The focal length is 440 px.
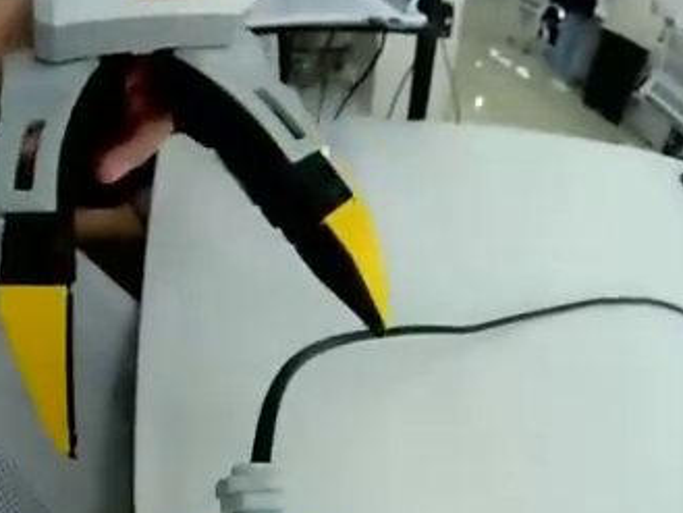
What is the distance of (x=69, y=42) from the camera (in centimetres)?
10.5

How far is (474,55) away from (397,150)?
334.6cm

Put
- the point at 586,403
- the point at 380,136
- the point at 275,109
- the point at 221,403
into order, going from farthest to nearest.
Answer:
the point at 380,136 > the point at 586,403 > the point at 221,403 > the point at 275,109

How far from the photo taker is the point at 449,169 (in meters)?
0.514

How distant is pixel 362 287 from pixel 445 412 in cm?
19.1

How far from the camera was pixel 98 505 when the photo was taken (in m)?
0.216

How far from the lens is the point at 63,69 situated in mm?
113

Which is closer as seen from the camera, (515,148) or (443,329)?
(443,329)

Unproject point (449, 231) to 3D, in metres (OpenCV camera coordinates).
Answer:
(0.109, -0.027, 0.432)

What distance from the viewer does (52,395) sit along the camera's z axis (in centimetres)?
10.0

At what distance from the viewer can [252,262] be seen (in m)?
0.370

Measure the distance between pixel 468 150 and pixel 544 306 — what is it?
25.4 centimetres

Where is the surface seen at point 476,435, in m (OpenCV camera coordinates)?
(0.100, 0.119, 0.282)

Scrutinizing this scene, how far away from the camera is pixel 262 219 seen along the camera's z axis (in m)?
0.412

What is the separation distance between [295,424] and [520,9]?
5196 millimetres

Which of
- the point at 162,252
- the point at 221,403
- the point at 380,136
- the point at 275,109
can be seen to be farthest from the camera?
the point at 380,136

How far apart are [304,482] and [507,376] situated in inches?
6.98

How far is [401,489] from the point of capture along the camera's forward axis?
0.818 ft

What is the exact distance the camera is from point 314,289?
1.172 ft

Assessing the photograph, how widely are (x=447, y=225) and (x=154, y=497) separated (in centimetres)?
35.6

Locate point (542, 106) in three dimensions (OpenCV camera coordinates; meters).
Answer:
(1.464, -1.076, 2.769)

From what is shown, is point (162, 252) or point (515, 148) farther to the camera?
point (515, 148)

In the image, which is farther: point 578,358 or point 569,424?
point 578,358
